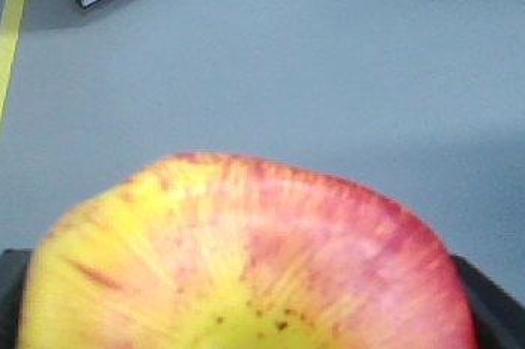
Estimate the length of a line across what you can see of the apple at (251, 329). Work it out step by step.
True size: about 5.7 cm
Edge pixels: (20, 329), (473, 329)
Size in pixels = 473 - 20 = 453 px
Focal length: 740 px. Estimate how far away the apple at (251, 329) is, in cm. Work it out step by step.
Distance = focal length * true size / size in pixels = 740 * 5.7 / 453 = 9.3 cm
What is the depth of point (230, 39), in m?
1.856
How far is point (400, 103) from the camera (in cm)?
166.3
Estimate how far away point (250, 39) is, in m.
1.851
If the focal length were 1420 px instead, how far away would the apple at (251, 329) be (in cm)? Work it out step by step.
Distance = focal length * true size / size in pixels = 1420 * 5.7 / 453 = 17.9 cm
